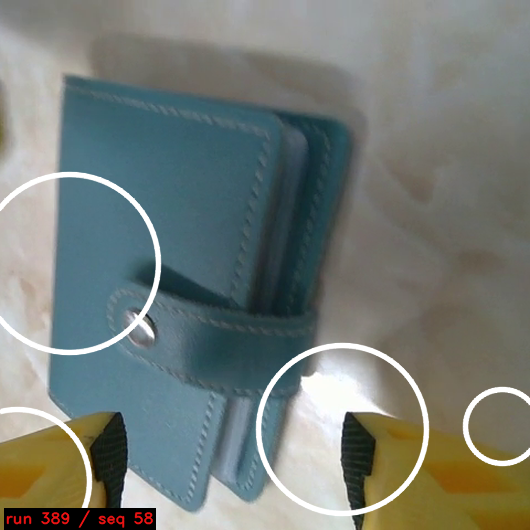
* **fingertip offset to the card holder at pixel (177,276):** 1.3 centimetres left, 2.8 centimetres up and 2.0 centimetres forward
